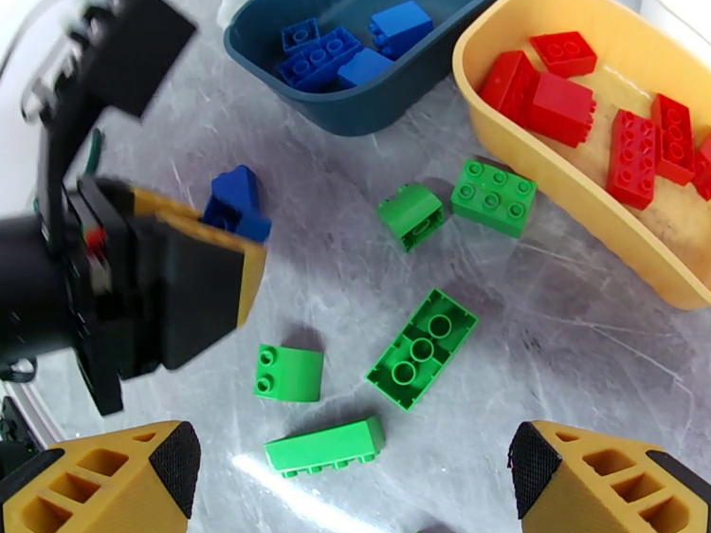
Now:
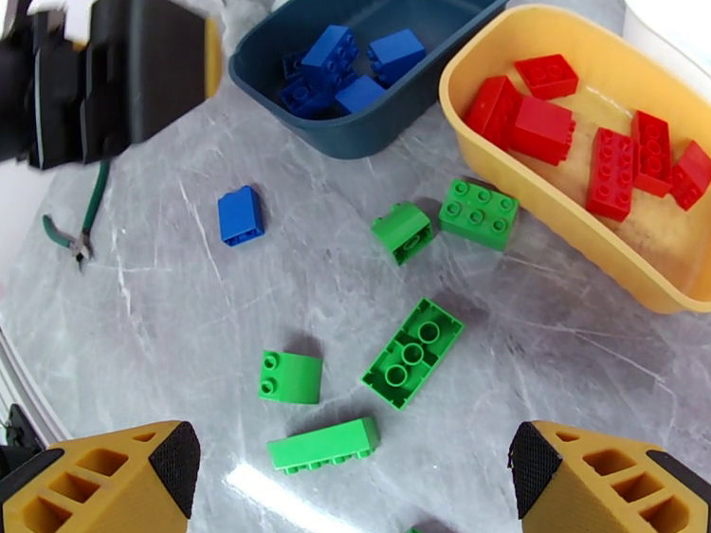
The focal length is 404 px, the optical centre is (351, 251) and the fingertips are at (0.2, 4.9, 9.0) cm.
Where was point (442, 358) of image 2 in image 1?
[454, 355]
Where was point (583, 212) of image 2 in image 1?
[609, 199]
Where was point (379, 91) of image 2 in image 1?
[385, 64]
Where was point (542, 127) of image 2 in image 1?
[562, 106]
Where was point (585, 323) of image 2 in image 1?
[604, 318]
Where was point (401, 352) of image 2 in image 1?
[409, 347]
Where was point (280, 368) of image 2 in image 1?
[277, 364]
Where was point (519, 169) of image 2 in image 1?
[540, 149]
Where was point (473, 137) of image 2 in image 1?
[490, 113]
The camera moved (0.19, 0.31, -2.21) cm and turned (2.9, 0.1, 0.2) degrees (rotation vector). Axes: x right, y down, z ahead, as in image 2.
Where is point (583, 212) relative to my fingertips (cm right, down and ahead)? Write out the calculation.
Same point in image 1: (609, 199)
Lens distortion: too large to triangulate
Depth ≈ 18.5 cm
Right of the camera ≈ 12.3 cm
Down from the camera ≈ -2.0 cm
From the fingertips = (right, down, depth) - fingertips = (12.3, -2.0, 18.5) - (0.2, 4.9, 9.0) = (12.1, -6.9, 9.5) cm
Between the fingers? no
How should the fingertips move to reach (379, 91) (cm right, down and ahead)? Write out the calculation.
Same point in image 1: (385, 64)
Lens distortion: small
With the camera's turn undone = (385, 64) rotated by (-2.9, -0.1, -0.2) degrees = (383, 88)
Shift in x = 383 - 379 = 4 px, too small to triangulate
Depth ≈ 28.3 cm
Right of the camera ≈ 2.1 cm
Down from the camera ≈ -11.9 cm
From the fingertips = (right, down, depth) - fingertips = (2.1, -11.9, 28.3) - (0.2, 4.9, 9.0) = (1.9, -16.8, 19.3) cm
Between the fingers? no
